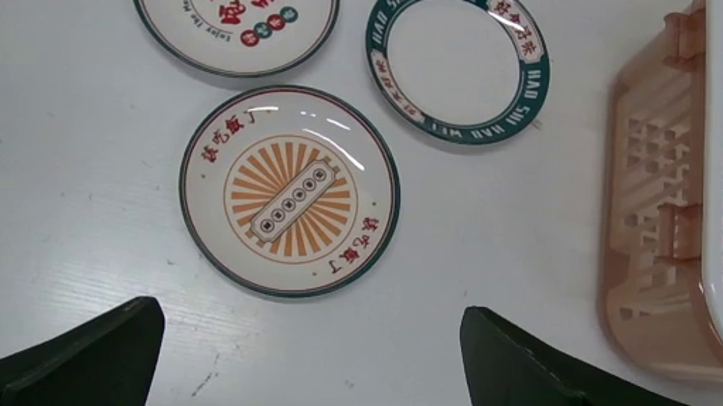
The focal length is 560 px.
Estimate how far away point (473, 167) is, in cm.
56.1
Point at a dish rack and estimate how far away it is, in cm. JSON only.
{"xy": [693, 184], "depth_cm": 42.6}
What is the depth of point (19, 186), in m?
0.473
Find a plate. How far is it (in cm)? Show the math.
Position in the image: (292, 184)
Edges: (180, 191), (399, 191)
Size in the image = 399 - 180 = 219 px
Real size ≈ 19.9 cm
Depth = focal length × real size / size in the image = 560 × 19.9 / 219 = 50.9 cm
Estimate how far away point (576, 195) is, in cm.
57.8
